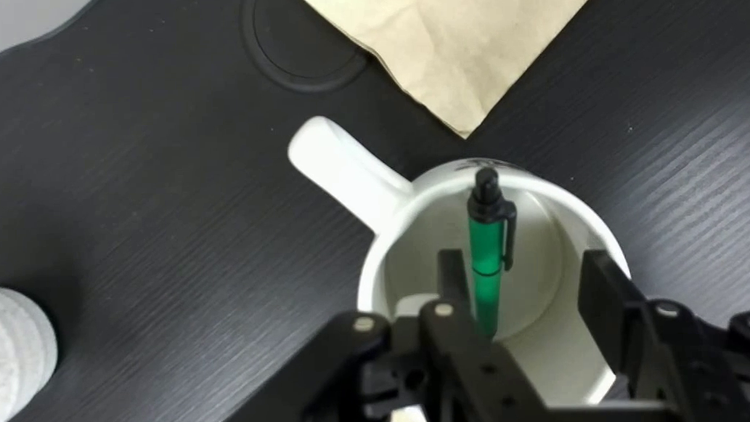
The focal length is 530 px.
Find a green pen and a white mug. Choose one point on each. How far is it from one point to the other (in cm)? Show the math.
Green pen: pixel (488, 253), depth ≈ 17.6 cm
White mug: pixel (372, 282), depth ≈ 17.0 cm
Gap in the image plane ≈ 3.9 cm
Depth gap = 17.6 - 17.0 = 0.6 cm
Total distance = sqrt(gap in the image plane^2 + depth gap^2) = sqrt(3.9^2 + 0.6^2) = 3.9 cm
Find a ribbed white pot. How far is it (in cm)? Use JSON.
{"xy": [14, 355], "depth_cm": 24.4}
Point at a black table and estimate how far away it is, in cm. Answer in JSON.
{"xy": [173, 180], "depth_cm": 27.1}
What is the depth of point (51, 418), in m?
0.29
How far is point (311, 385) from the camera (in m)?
0.10
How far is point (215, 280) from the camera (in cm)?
27.6
